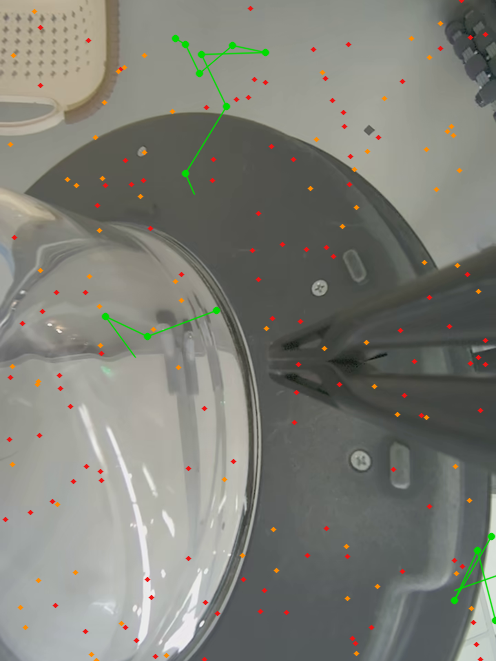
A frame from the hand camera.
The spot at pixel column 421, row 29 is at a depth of 0.460 m.
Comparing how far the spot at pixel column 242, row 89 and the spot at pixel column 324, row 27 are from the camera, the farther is the spot at pixel column 242, row 89.
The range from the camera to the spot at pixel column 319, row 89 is 0.550 m.
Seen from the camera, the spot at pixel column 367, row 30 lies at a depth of 0.471 m.
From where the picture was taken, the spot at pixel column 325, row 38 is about 0.481 m away.
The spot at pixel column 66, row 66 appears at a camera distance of 0.500 m.
